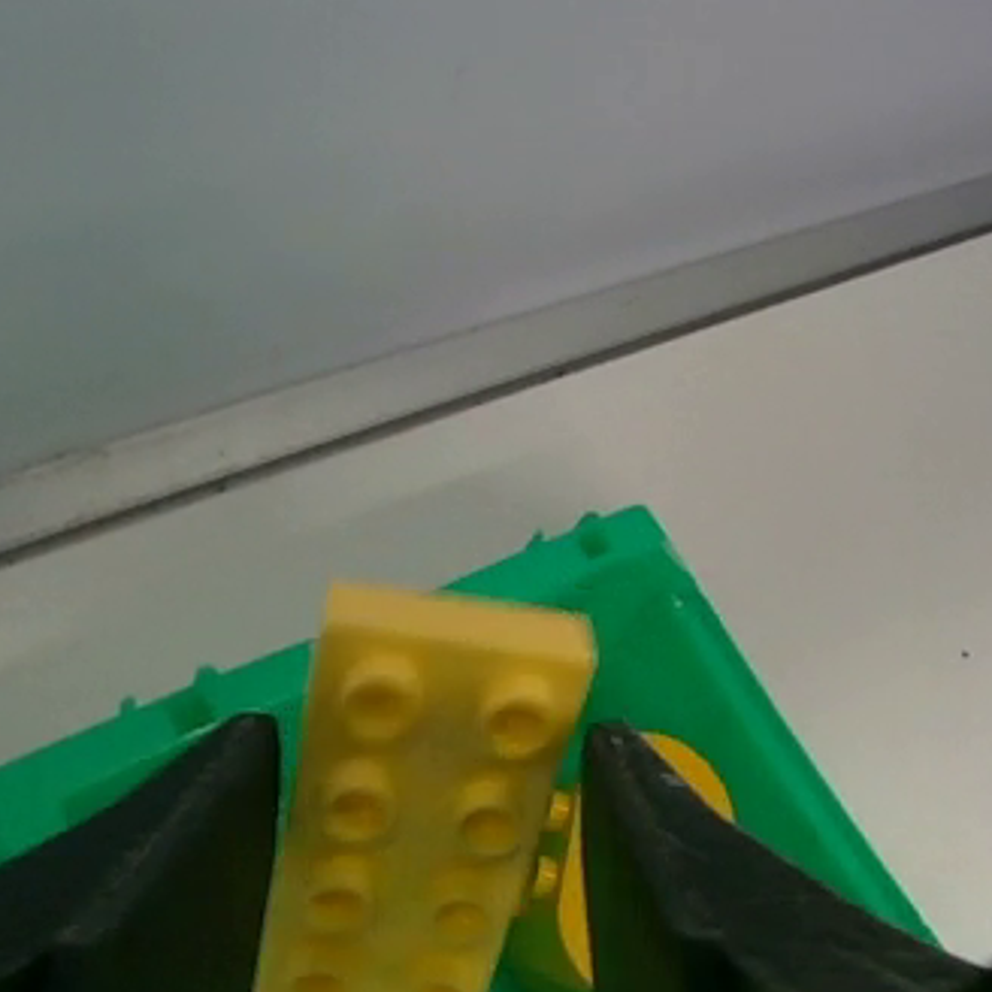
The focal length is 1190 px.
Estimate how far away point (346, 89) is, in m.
0.245
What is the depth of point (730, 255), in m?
0.414
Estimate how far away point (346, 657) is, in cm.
13.4
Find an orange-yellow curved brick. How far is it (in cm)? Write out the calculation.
Position in the image: (440, 712)
Endpoints: (281, 855), (519, 899)
Span in the image = sqrt((519 - 281)^2 + (899 - 855)^2) = 242 px
Physical span ≈ 3.0 cm
Distance = focal length * physical span / span in the image = 1190 * 3.0 / 242 = 14.8 cm
